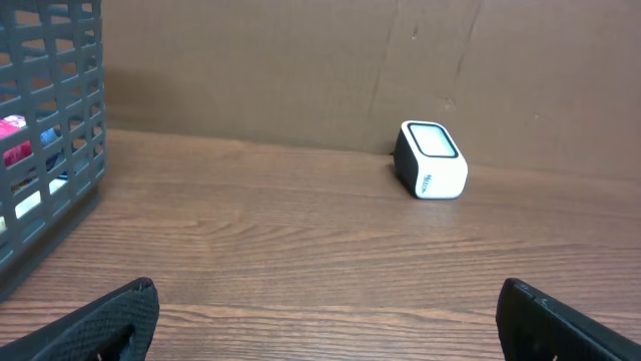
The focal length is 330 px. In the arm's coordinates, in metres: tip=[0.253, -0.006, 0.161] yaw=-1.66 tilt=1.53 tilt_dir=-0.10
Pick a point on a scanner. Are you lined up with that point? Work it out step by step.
Scanner: pixel (432, 159)
Going straight down, the gripper lands: below the picture
Offset right in the picture ≈ 0.190 m
Offset up in the picture ≈ 0.388 m
Picture right, in the arm's axes = (cos(yaw), sin(yaw)) = (cos(-1.66), sin(-1.66)) = (-0.089, -0.996)
Picture up, in the arm's axes = (-sin(yaw), cos(yaw)) = (0.996, -0.089)
Move = offset right × picture right + offset up × picture up = 0.190 × (-0.089, -0.996) + 0.388 × (0.996, -0.089) = (0.370, -0.224) m
Target = tip + move = (0.253, -0.006) + (0.370, -0.224) = (0.623, -0.230) m
Length of the move = √(0.370² + (-0.224)²) = 0.433 m
Lined up (within 0.02 m)? 0.433 ≥ 0.02, so no
